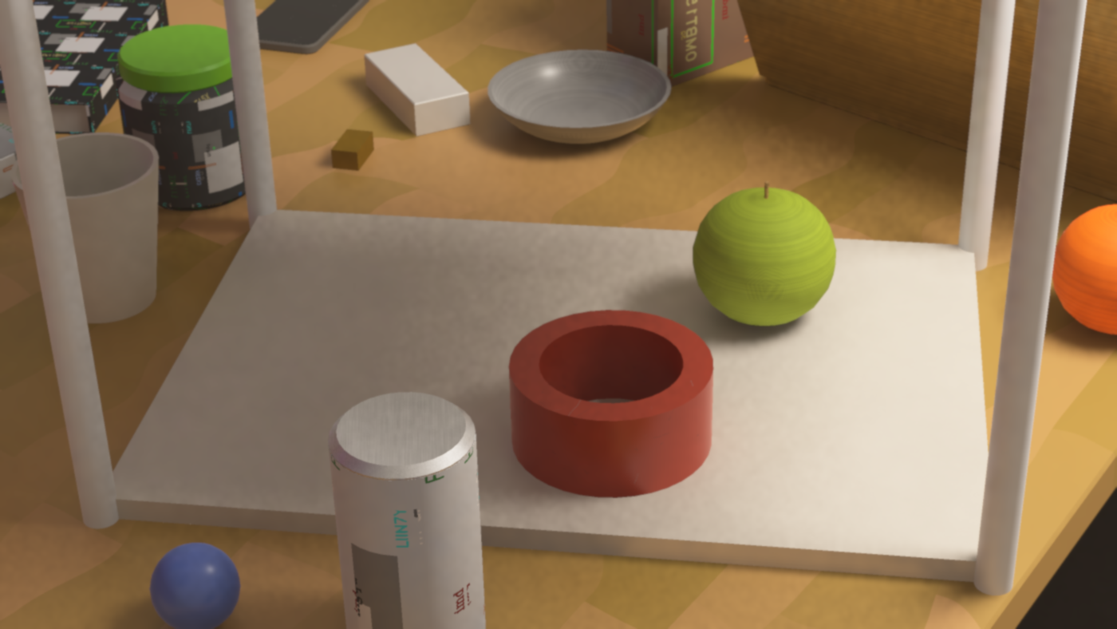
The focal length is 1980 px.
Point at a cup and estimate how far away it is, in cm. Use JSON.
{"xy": [110, 219], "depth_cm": 115.9}
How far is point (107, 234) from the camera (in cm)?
116.4
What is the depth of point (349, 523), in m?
0.884
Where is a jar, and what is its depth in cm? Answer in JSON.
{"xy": [184, 112], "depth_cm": 127.9}
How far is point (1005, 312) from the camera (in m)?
0.892
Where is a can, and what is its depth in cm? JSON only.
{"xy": [408, 514], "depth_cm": 86.9}
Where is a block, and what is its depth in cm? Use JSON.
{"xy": [352, 149], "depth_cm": 136.4}
